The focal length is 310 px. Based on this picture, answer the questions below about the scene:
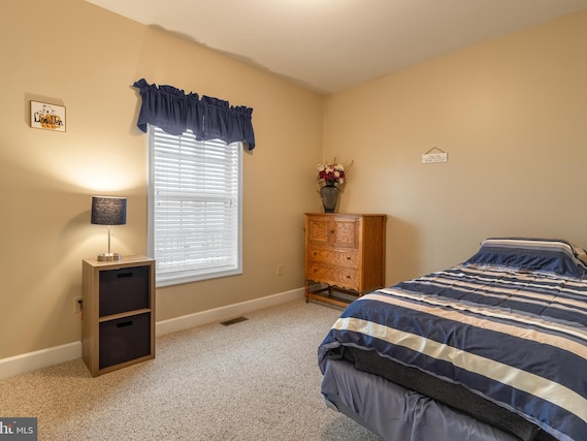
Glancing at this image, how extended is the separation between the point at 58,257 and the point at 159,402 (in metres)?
1.33

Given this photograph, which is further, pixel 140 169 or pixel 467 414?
pixel 140 169

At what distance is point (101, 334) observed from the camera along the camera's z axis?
7.21ft

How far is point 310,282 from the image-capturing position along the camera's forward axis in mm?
4127

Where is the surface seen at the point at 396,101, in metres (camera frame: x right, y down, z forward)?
(1.18, -1.36, 3.58)

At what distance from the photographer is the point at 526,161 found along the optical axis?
274cm

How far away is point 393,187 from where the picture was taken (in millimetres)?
3637

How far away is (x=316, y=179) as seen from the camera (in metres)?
4.26

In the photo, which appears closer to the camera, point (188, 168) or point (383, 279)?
point (188, 168)

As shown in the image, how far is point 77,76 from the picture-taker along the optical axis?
2404mm

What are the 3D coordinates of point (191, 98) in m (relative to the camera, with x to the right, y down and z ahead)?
(-0.96, -1.14, 2.96)

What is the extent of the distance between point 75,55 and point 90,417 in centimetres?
248

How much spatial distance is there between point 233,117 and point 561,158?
117 inches

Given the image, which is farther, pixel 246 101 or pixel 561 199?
pixel 246 101

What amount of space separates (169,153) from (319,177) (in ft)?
6.11

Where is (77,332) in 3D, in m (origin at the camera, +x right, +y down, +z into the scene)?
(-1.67, 0.86, 2.44)

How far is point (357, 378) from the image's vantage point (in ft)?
4.89

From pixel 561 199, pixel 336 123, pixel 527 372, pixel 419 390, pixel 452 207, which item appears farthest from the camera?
pixel 336 123

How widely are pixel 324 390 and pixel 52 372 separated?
1946 mm

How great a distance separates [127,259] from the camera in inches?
95.4

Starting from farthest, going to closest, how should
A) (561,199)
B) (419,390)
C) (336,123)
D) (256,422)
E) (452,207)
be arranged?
(336,123)
(452,207)
(561,199)
(256,422)
(419,390)

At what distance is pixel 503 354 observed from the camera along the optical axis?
43.2 inches

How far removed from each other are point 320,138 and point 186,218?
217 centimetres
